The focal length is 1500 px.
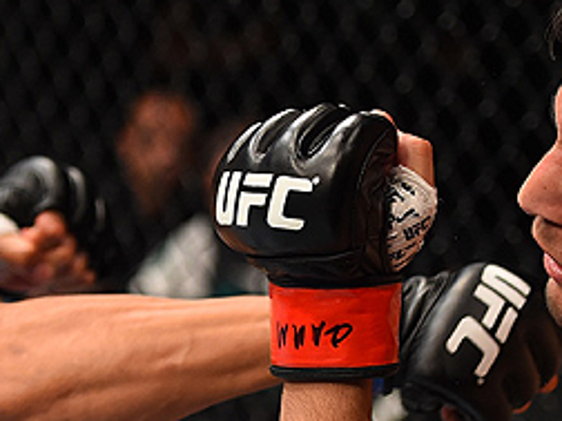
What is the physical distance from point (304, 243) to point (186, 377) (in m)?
0.25

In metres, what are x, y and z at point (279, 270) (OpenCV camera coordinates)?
(0.00, 0.04, 1.00)

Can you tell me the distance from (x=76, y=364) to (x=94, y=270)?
1.81ft

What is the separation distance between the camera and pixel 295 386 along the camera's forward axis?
0.98 meters

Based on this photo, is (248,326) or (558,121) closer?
(558,121)

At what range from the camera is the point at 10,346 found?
116 centimetres

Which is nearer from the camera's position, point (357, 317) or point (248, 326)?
point (357, 317)

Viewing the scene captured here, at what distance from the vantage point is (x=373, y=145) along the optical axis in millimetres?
999

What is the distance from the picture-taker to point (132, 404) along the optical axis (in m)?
1.16

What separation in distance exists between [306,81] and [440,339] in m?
2.36

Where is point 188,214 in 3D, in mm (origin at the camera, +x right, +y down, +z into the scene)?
(-225, 11, 3641)

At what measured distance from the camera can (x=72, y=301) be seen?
1.23 m

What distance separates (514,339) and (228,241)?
331mm

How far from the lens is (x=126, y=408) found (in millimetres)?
1163

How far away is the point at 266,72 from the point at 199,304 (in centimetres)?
239

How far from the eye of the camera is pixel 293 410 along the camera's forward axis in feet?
3.18

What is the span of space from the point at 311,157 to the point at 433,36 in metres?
2.48

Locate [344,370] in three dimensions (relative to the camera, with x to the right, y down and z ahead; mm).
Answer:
(41, 104, 966)

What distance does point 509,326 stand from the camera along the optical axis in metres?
1.24

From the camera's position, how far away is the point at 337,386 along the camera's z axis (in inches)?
38.1
